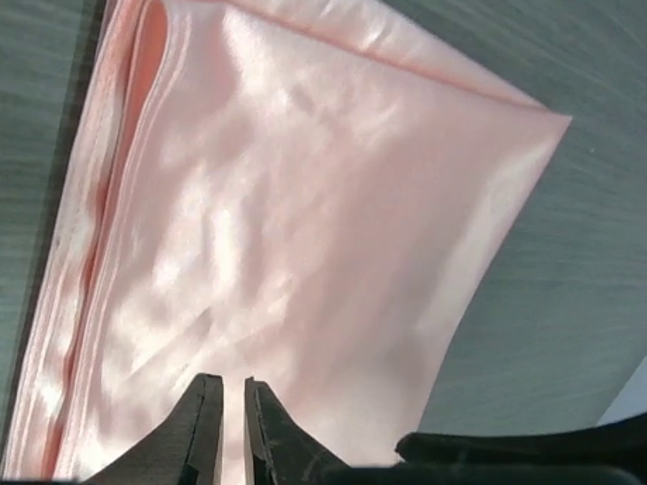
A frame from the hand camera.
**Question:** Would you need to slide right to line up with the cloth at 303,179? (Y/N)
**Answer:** Y.

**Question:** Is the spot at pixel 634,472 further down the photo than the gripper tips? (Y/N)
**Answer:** Y.

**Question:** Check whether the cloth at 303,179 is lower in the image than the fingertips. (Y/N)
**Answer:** N.

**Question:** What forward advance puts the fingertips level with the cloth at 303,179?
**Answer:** Approx. 3.9in.

